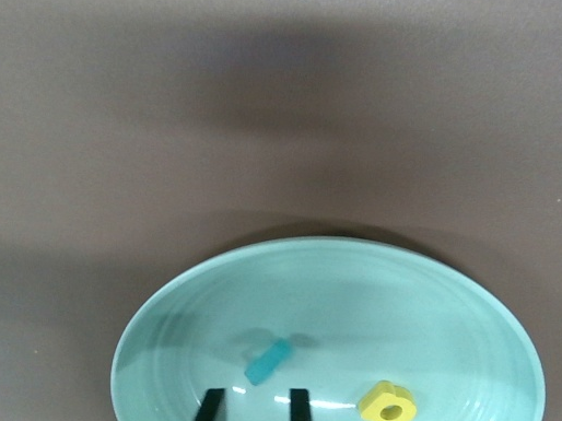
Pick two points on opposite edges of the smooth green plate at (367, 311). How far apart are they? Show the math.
Real span ≈ 18.3 cm
Opposite edges: (111, 386), (536, 356)
Apparent span = √((536 - 111)² + (386 - 356)²) = 426 px
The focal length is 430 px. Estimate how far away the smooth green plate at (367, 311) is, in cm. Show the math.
Distance = focal length · real span / apparent span = 430 · 18.3 / 426 = 18.5 cm
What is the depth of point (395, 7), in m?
0.135
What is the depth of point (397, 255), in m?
0.151
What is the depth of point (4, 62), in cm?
15.1
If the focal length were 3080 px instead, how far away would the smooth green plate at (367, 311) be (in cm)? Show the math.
Distance = focal length · real span / apparent span = 3080 · 18.3 / 426 = 132.3 cm
